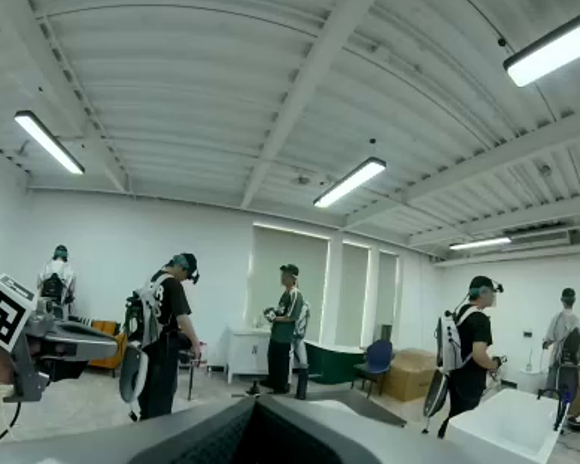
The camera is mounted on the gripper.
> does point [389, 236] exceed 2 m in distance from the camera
Yes
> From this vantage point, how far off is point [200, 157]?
Around 2.76 m
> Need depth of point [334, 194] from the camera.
Around 2.78 m
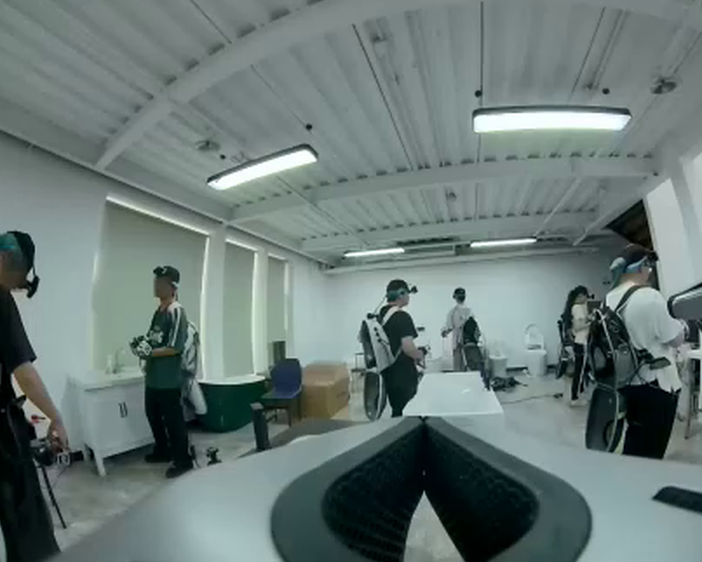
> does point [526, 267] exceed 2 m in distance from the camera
Yes
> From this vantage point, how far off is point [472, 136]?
Around 2.14 m
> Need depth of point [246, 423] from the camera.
Around 3.36 m
